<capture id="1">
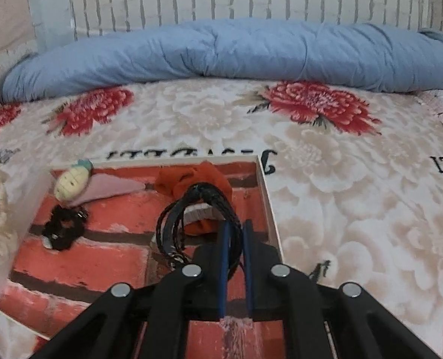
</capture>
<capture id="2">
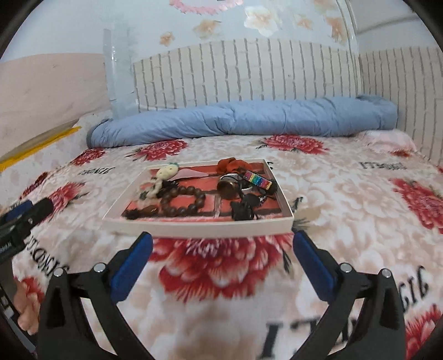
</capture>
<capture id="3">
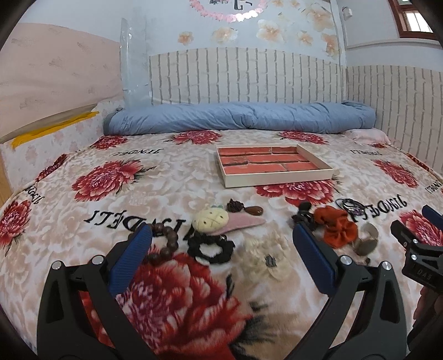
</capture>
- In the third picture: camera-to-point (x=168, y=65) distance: 1.16 m.
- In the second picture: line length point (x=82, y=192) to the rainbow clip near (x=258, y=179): 0.53 m.
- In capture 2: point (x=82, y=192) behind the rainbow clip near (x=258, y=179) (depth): 0.09 m.
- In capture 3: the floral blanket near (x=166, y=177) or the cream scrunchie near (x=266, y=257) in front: The cream scrunchie.
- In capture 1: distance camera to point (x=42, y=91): 0.62 m.
